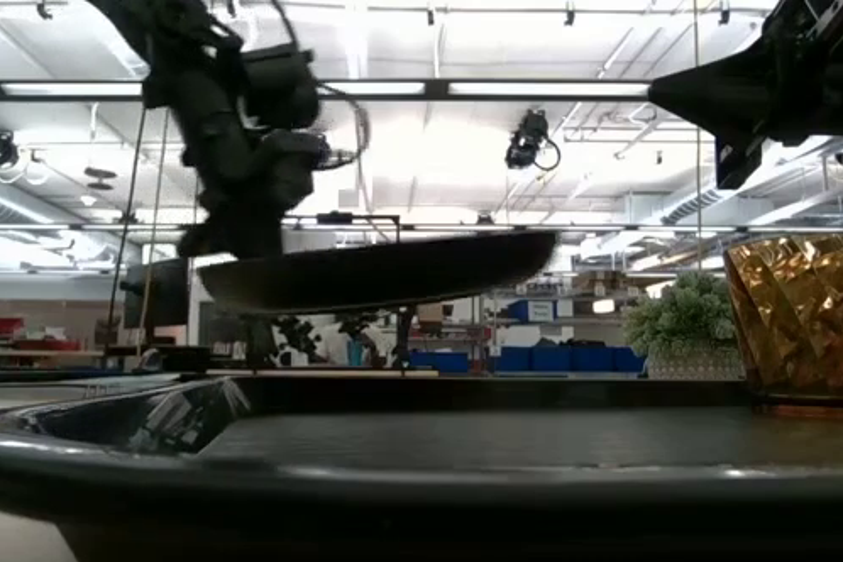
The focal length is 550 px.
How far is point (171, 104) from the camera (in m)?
0.484
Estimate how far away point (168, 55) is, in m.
0.480
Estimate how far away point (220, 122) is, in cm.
47.2
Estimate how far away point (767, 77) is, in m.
0.363
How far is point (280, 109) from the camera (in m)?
0.512
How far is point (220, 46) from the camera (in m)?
0.474
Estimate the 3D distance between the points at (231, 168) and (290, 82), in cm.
10.8
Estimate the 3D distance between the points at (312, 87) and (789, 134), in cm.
38.1
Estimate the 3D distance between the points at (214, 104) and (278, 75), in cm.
6.7
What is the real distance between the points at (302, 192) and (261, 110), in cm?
8.2
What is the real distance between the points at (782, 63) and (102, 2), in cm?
51.7
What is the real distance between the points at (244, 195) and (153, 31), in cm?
15.2
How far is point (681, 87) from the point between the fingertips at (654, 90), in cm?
1.9
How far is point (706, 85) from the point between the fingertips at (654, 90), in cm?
3.4
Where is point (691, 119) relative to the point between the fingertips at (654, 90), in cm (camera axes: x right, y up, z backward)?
2.7, -2.1, -0.1
